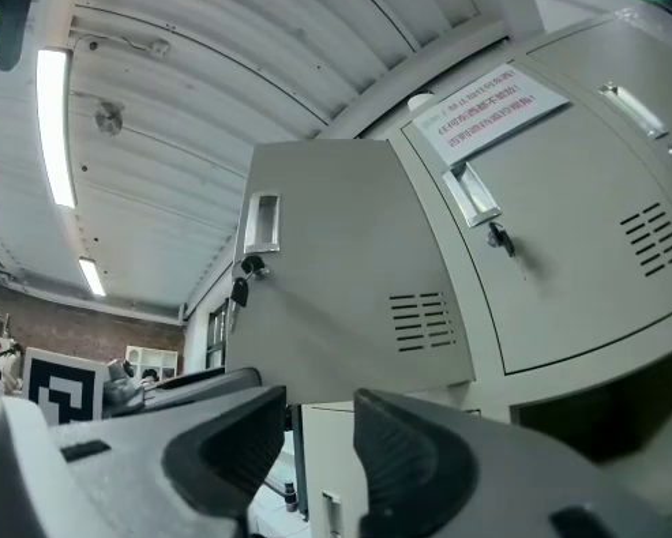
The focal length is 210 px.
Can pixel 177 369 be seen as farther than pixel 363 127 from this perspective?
Yes

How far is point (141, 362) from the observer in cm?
257.5

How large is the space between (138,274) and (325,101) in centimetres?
321.1

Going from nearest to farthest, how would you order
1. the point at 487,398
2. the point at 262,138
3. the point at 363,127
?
the point at 487,398 → the point at 363,127 → the point at 262,138

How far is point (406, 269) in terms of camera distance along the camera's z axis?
0.761 feet

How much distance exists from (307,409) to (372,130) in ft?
4.580

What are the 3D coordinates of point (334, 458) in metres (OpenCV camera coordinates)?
(0.004, 0.293, 0.245)

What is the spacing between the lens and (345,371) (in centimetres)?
16.5

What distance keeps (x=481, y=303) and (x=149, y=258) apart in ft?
10.322

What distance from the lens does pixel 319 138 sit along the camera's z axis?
1.301m

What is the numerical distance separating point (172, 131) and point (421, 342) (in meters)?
1.766

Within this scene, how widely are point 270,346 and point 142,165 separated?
1.922m

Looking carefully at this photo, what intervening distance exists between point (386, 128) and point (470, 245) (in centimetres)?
115.3

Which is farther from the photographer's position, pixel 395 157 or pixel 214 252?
pixel 214 252

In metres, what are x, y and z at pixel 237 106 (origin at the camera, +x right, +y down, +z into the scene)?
(-0.582, -1.031, 1.050)

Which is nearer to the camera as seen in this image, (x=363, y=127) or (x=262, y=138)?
(x=363, y=127)

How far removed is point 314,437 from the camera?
283mm

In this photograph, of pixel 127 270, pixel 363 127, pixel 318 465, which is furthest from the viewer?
pixel 127 270

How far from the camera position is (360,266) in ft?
0.726

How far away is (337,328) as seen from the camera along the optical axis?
18.3 centimetres

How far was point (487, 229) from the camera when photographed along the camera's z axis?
216mm

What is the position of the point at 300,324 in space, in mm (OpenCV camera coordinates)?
(-32, 51, 183)

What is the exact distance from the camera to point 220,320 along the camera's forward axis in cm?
303.6
